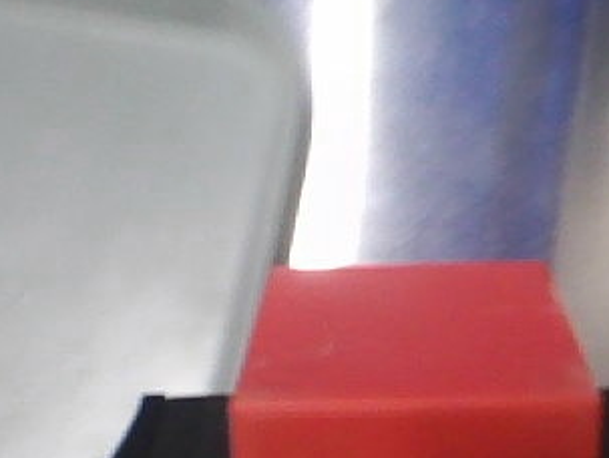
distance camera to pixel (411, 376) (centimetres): 9.4
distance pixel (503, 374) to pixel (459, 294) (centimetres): 2.0
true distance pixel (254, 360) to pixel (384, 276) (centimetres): 2.5
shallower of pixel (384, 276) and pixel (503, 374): pixel (503, 374)
